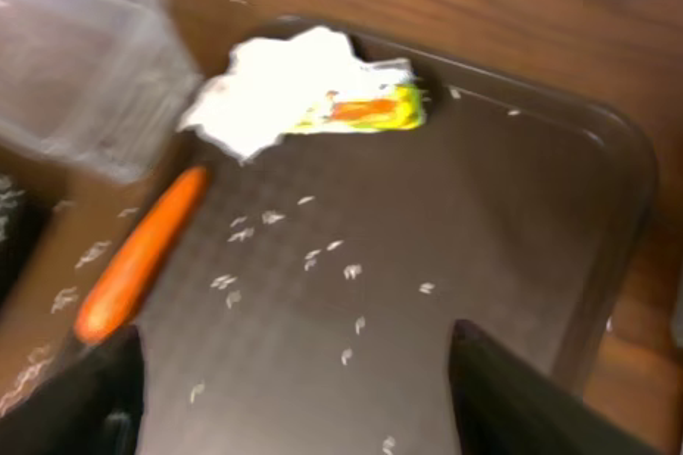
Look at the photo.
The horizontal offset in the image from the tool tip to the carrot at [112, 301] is 12 cm left.
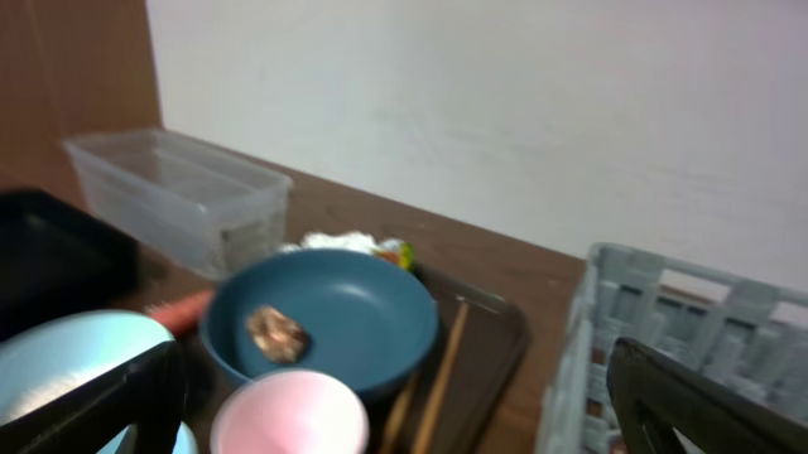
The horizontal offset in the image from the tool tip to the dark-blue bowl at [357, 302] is 5 cm left.
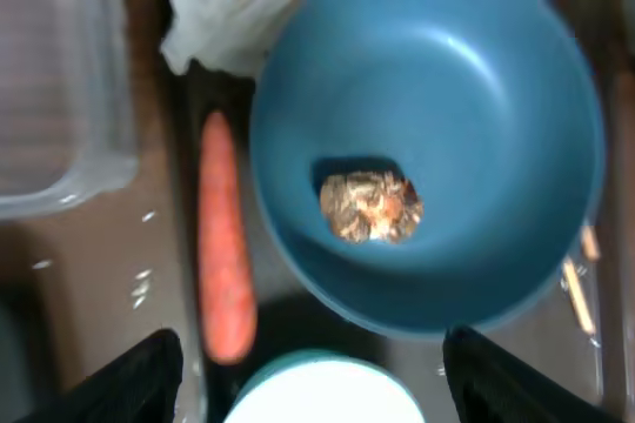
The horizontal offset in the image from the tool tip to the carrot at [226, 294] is 5 cm left.
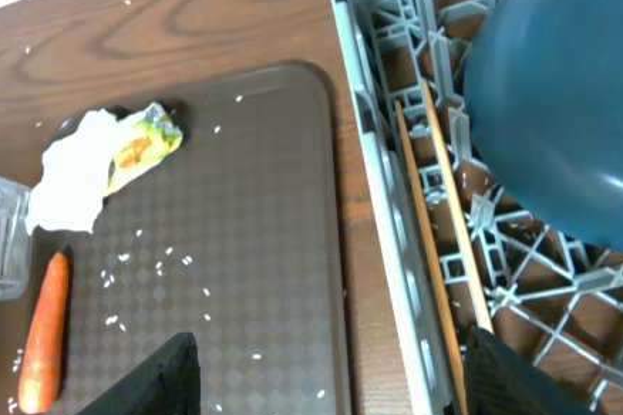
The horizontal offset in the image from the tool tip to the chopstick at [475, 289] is 10 cm right.
